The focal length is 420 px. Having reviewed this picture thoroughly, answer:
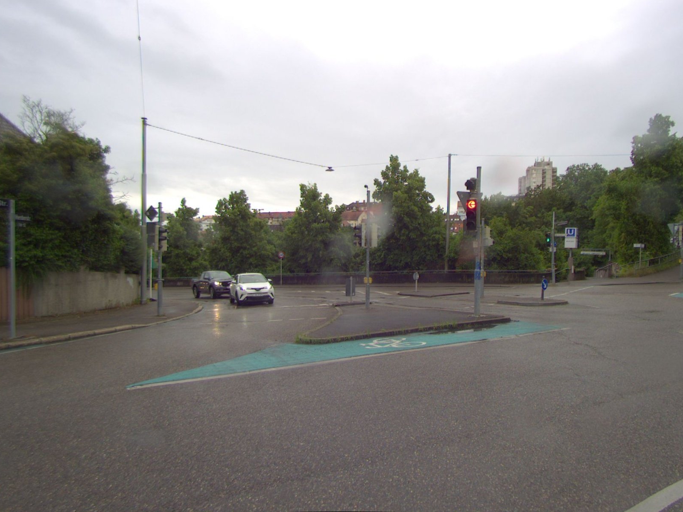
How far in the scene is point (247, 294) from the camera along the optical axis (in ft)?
65.5

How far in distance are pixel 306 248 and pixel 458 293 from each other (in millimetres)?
23027

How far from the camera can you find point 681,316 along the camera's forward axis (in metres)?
10.9

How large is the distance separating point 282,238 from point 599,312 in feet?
106

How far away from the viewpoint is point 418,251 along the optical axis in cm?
3359

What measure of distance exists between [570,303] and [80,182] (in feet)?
54.3

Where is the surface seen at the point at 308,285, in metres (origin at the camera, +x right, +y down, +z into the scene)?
(-2.54, 2.22, 32.77)

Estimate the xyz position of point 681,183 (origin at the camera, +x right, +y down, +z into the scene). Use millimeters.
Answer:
(25501, -5208, 31270)

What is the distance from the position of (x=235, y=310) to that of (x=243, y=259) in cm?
2995

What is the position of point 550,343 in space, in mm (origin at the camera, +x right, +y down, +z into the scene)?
(3792, 1527, 7560)

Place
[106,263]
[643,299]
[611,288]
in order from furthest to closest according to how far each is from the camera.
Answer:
[611,288]
[106,263]
[643,299]

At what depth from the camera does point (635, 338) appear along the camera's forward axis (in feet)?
26.6

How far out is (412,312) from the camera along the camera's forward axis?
1201cm

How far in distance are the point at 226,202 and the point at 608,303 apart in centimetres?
3865

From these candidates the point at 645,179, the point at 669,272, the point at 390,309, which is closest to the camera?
the point at 390,309

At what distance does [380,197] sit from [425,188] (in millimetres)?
3711

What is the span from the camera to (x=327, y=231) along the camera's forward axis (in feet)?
127

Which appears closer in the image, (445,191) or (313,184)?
(445,191)

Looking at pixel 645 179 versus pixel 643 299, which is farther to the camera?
pixel 645 179

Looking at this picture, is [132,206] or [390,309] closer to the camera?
[390,309]

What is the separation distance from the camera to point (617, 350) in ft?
23.1

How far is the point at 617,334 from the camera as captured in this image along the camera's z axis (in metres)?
8.61

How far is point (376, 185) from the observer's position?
34878mm
